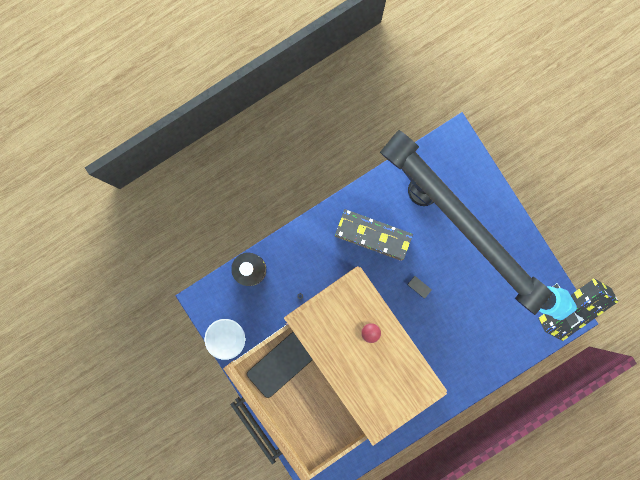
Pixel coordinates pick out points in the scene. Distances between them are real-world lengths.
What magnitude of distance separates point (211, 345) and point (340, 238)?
393 mm

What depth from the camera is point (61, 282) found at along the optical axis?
6111mm

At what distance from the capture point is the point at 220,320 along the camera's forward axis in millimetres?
5385

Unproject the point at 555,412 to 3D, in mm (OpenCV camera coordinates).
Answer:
(536, 393, 5256)

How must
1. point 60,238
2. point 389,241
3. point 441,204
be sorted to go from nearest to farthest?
point 441,204
point 389,241
point 60,238

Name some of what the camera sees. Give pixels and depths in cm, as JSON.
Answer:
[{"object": "block", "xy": [419, 287], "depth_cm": 538.2}, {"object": "ball", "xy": [371, 333], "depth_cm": 495.1}]

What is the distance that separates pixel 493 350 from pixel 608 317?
778mm

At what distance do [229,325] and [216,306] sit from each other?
5.5 cm

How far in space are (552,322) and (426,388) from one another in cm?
37.3

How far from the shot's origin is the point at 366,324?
195.87 inches

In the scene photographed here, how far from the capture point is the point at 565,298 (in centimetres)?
506.6

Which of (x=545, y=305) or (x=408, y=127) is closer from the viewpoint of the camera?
(x=545, y=305)

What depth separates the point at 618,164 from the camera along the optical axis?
6.12m

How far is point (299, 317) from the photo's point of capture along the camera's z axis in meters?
5.00

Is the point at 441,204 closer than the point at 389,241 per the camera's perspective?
Yes

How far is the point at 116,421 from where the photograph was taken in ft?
20.02

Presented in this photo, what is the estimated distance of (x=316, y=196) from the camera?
240.73 inches

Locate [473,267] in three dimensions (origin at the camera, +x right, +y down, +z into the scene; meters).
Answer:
(0.361, 0.065, 5.422)
